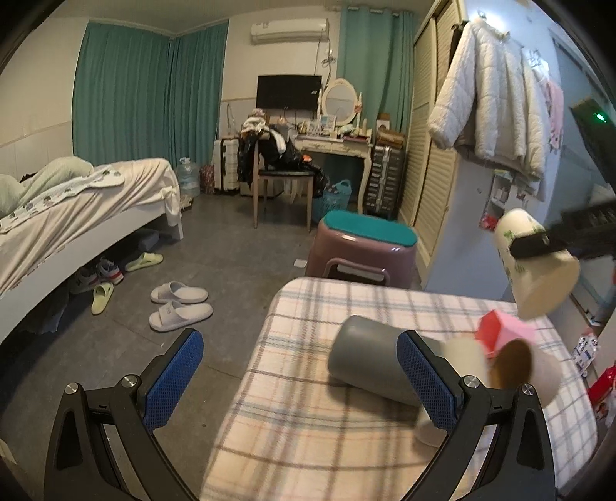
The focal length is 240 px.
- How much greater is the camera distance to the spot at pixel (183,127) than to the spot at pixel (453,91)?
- The camera's distance to the spot at pixel (183,127) is greater than its distance to the spot at pixel (453,91) by 2.11 m.
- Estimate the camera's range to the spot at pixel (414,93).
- From where the picture was taken, the spot at pixel (414,93) is about 1.75 m away.
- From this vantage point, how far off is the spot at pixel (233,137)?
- Looking through the camera, the spot at pixel (233,137) is about 2.23 m away.
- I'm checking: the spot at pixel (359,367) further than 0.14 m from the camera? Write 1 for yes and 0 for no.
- 1
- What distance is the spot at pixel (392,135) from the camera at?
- In camera coordinates, the spot at pixel (392,135) has a depth of 1.84 m.
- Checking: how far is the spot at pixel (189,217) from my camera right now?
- The spot at pixel (189,217) is at a depth of 1.95 m.
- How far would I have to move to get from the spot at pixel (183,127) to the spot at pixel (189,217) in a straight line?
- The spot at pixel (183,127) and the spot at pixel (189,217) are 1.80 m apart.
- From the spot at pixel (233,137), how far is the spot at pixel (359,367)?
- The spot at pixel (233,137) and the spot at pixel (359,367) sit about 2.62 m from each other.
